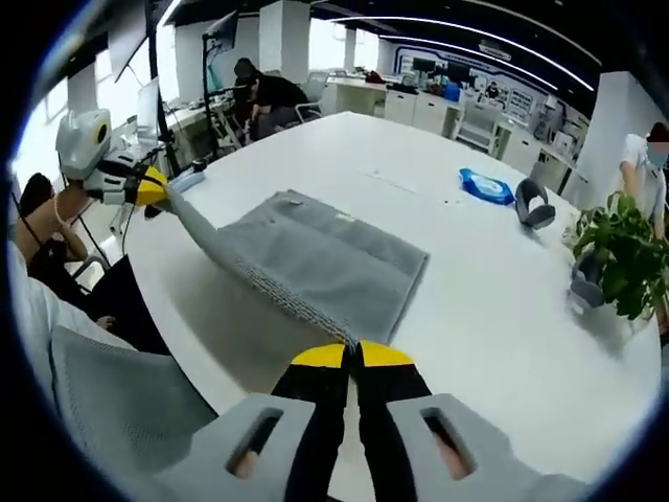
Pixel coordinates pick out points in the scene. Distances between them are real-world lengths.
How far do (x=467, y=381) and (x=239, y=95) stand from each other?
2.498 metres

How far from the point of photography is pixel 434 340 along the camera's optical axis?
267mm

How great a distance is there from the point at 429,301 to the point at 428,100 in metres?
2.688

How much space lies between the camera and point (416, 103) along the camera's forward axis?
7.243ft

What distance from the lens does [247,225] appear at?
39.3 centimetres

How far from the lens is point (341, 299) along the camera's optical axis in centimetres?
30.2

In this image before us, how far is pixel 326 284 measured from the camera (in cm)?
31.6

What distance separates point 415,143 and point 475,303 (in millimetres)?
679

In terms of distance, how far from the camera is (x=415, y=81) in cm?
322.1

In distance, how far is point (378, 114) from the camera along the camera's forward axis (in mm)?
3630

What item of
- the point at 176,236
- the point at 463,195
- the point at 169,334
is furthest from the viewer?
the point at 463,195

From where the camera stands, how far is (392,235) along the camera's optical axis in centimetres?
40.2

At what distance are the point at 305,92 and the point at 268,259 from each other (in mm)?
2489

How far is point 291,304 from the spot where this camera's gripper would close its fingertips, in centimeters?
4.9

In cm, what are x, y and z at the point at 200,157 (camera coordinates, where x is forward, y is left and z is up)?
(224.2, 188.8, 112.4)

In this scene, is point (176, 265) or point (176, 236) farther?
point (176, 236)

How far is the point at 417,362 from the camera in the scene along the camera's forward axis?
247 millimetres

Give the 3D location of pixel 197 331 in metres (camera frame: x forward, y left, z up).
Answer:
(0.249, 0.216, -0.125)

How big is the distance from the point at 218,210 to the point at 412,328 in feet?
1.469

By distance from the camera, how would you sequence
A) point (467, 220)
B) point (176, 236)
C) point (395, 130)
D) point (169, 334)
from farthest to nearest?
point (395, 130) → point (467, 220) → point (176, 236) → point (169, 334)

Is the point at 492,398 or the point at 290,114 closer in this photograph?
the point at 492,398

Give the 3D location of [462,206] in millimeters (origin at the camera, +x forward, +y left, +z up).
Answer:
(494, -289, 95)

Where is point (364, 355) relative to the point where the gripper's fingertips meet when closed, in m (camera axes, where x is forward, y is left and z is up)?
(-0.037, 0.003, 0.006)

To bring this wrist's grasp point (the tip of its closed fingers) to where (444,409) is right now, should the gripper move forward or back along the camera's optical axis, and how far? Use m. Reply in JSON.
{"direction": "back", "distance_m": 0.080}

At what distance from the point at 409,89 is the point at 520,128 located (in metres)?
1.564

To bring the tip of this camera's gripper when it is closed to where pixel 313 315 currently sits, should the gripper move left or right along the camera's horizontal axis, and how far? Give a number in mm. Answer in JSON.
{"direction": "left", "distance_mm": 31}
